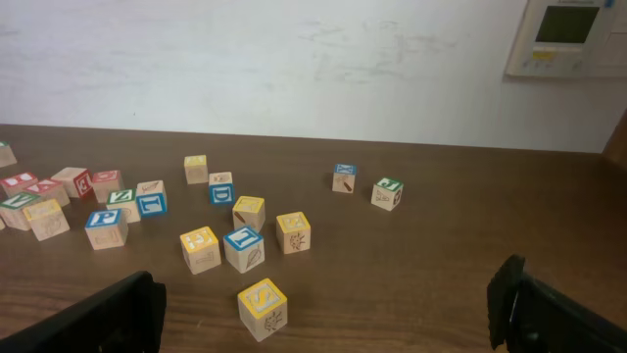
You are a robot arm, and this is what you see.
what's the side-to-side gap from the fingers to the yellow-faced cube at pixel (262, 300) 4.0 centimetres to the left
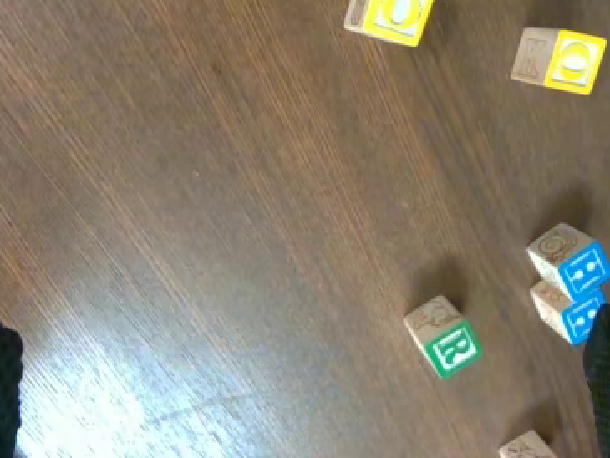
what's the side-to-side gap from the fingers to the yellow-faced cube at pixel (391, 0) 5.0 centimetres to the right
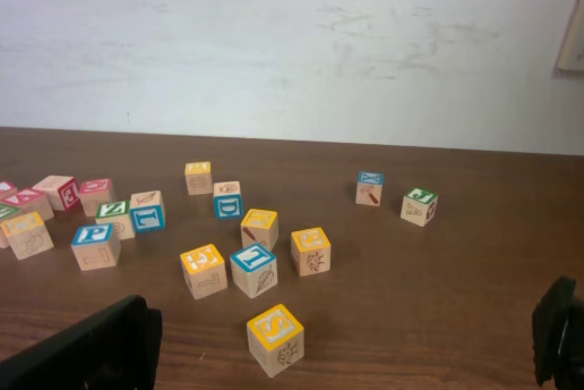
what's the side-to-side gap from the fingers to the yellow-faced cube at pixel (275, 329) 3.8 centimetres to the left
